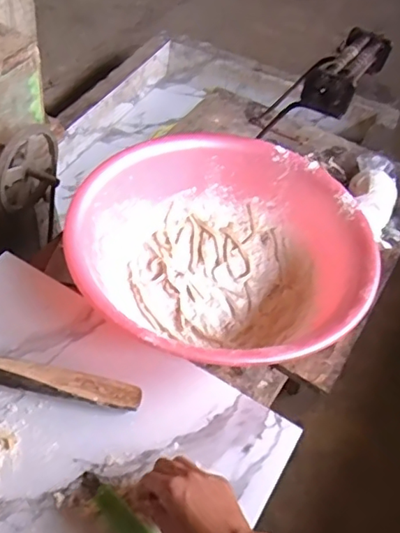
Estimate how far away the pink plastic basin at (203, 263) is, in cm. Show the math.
Edges: (63, 249), (379, 249)
True span ~ 45.7 cm
Span in pixels = 379 - 63 = 316 px
Focal length ~ 560 px
Distance from the camera = focal length * true span / span in pixels = 560 * 45.7 / 316 = 81.0 cm
